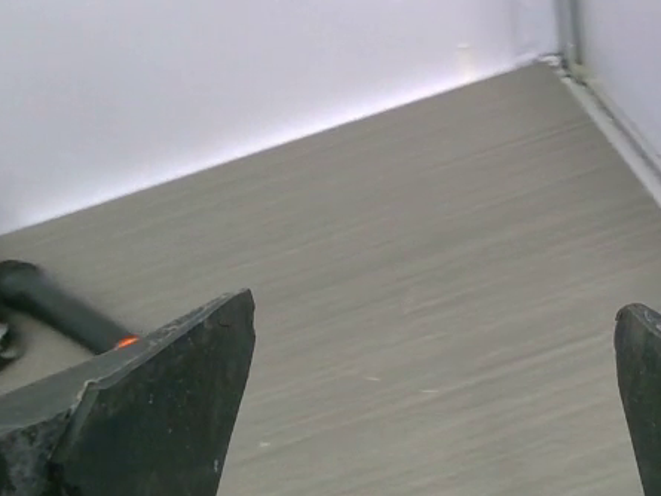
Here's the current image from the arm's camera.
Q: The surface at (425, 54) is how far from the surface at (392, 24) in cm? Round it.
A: 6 centimeters
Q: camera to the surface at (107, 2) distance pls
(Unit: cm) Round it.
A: 71 centimeters
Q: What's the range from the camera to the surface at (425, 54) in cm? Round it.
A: 77 centimeters
